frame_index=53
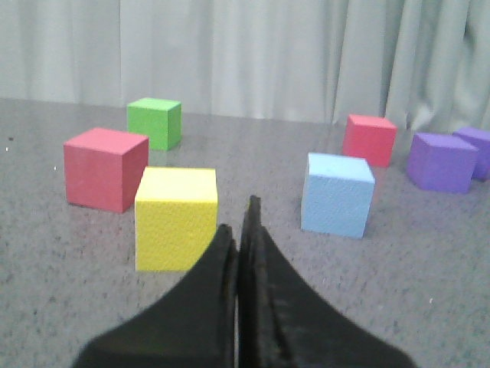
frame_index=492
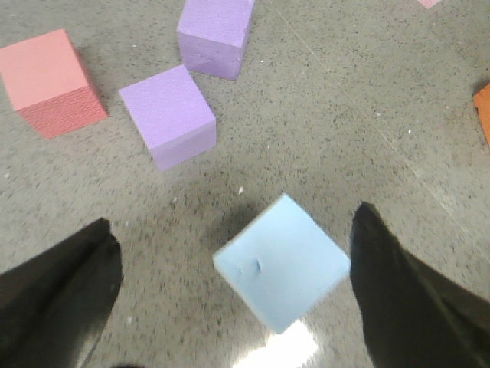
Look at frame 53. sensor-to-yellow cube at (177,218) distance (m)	0.277
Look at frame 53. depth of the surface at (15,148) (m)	0.512
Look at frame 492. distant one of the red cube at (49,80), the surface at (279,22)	surface at (279,22)
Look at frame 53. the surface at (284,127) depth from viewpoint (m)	0.739
